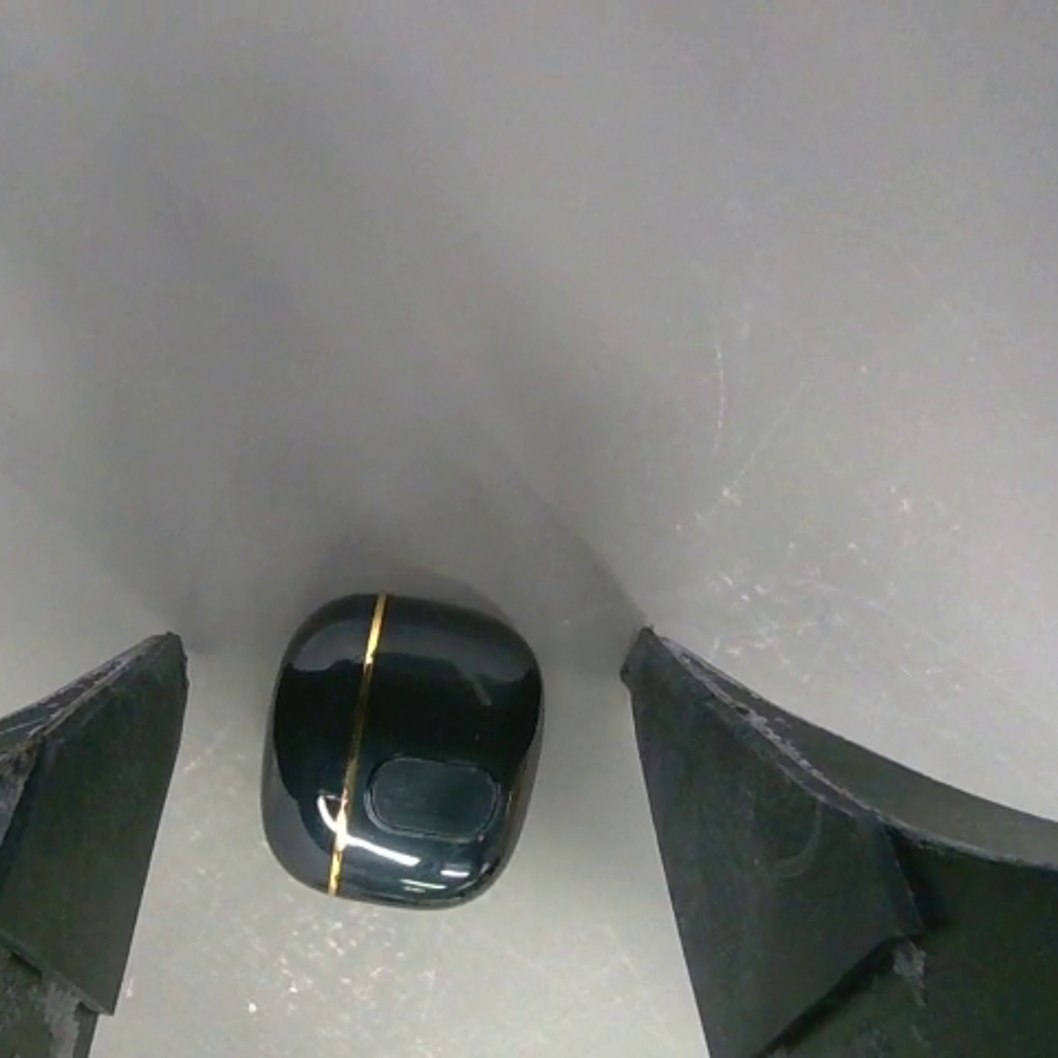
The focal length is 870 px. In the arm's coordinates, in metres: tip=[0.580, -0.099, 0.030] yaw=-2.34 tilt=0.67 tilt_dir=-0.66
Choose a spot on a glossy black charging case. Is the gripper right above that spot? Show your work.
Glossy black charging case: pixel (408, 704)
Spot straight below the gripper: (407, 653)
Error right in the picture ≈ 0.002 m
Error up in the picture ≈ -0.002 m
Picture right, in the arm's axes = (cos(yaw), sin(yaw)) = (cos(-2.34), sin(-2.34)) = (-0.696, -0.718)
Picture up, in the arm's axes = (-sin(yaw), cos(yaw)) = (0.718, -0.696)
Move = error right * picture right + error up * picture up = 0.002 * (-0.696, -0.718) + (-0.002) * (0.718, -0.696) = (-0.003, 0.000) m
New position = tip + move = (0.580, -0.099) + (-0.003, 0.000) = (0.577, -0.099) m
Distance to move = sqrt((-0.003)^2 + 0.000^2) = 0.003 m
Lined up (within 0.02 m)? 0.003 < 0.02, so yes
